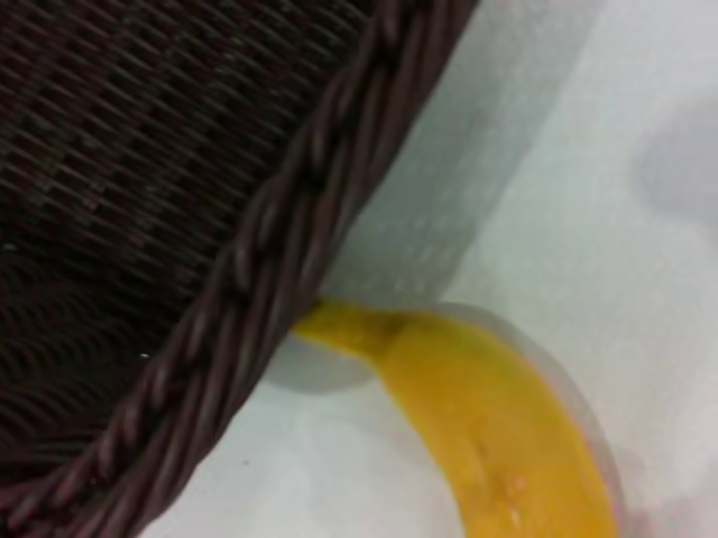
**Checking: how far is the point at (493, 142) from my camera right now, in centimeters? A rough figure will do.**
21 cm.

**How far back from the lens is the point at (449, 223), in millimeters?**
211 mm.

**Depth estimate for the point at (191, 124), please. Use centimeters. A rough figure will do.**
23 cm.

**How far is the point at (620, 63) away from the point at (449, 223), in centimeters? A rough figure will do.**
7 cm.

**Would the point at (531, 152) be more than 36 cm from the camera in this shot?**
No.

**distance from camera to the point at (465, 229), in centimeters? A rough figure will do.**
21 cm.

